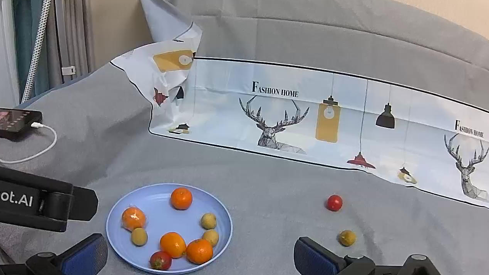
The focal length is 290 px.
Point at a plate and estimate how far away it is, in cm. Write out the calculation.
Pixel: (164, 220)
Edge pixels: (106, 229), (232, 229)
Apparent span = 232 - 106 = 126 px
Physical span ≈ 19.7 cm
Distance from the camera = focal length × physical span / apparent span = 290 × 19.7 / 126 = 45.3 cm
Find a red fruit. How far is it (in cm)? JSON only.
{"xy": [159, 260], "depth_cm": 37.5}
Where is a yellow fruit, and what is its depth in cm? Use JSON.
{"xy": [211, 235], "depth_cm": 42.5}
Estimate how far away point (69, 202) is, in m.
0.118
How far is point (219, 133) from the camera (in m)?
0.754
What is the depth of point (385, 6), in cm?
56.2
